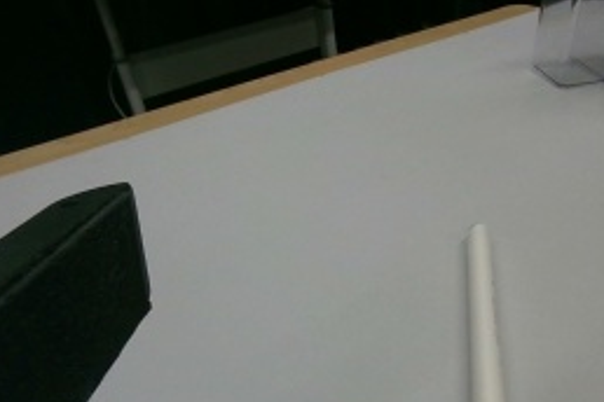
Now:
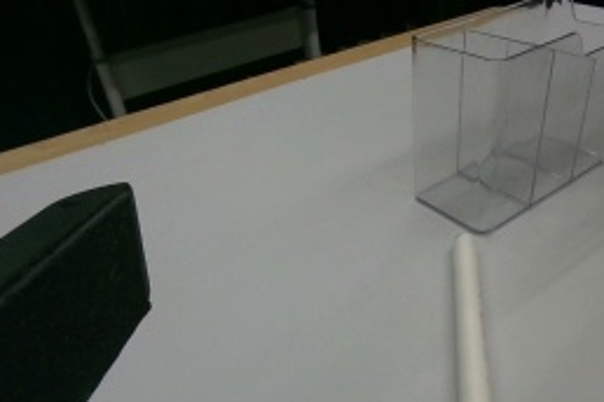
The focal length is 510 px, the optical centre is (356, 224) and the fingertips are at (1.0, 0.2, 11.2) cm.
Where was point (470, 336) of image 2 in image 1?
[483, 321]
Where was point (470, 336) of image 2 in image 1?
[483, 321]
